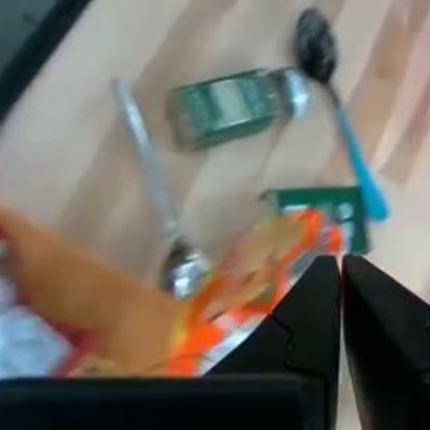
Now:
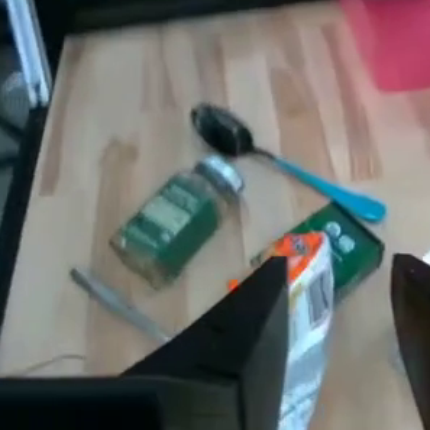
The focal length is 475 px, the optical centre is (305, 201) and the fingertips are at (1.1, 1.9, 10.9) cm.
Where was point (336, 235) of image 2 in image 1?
[345, 217]
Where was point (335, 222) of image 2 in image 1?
[351, 205]
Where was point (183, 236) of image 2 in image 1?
[231, 129]
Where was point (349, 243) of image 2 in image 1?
[348, 231]
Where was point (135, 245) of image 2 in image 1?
[191, 110]
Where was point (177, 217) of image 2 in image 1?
[239, 113]
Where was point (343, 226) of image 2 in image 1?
[354, 212]
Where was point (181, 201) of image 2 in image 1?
[251, 99]
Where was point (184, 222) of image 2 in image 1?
[242, 121]
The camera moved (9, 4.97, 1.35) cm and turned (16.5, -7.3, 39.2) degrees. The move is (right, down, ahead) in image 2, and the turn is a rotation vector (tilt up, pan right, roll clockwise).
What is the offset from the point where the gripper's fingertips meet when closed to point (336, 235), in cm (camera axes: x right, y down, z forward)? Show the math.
Match in image 1: (345, 217)
Lens distortion: small
Corrected for the turn = (345, 217) rotated by (-16.5, 7.3, -39.2) degrees = (454, 297)
Disparity in x = 454 − 336 = 118 px
Pixels from centre = 454 − 305 = 149 px
Depth = (focal length × move right − pixels from centre × move ahead) / disparity = (475 × 9 − 149 × 1.35) / 118 = (4275 − 201.15) / 118 = 4073.85 / 118 = 34.5 cm
Right of the camera = (x − centre x) × depth / focal length = (336 − 305) × 34.5 / 475 = 2.3 cm
Down from the camera = (y − centre y) × depth / focal length = (235 − 201) × 34.5 / 475 = 2.5 cm
From the fingertips = (right, down, depth) − fingertips = (2.3, 2.5, 34.5) − (1.1, 1.9, 10.9) = (1.2, 0.6, 23.6) cm
Would closing now pinch that exact spot? no
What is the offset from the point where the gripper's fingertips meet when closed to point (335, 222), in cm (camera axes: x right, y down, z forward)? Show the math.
Match in image 1: (351, 205)
Lens distortion: small
Corrected for the turn = (351, 205) rotated by (-16.5, 7.3, -39.2) degrees = (450, 283)
Disparity in x = 450 − 335 = 115 px
Pixels from centre = 450 − 305 = 145 px
Depth = (focal length × move right − pixels from centre × move ahead) / disparity = (475 × 9 − 145 × 1.35) / 115 = (4275 − 195.75) / 115 = 4079.25 / 115 = 35.5 cm
Right of the camera = (x − centre x) × depth / focal length = (335 − 305) × 35.5 / 475 = 2.2 cm
Down from the camera = (y − centre y) × depth / focal length = (222 − 201) × 35.5 / 475 = 1.6 cm
From the fingertips = (right, down, depth) − fingertips = (2.2, 1.6, 35.5) − (1.1, 1.9, 10.9) = (1.1, -0.3, 24.6) cm
Would closing now pinch that exact spot? no
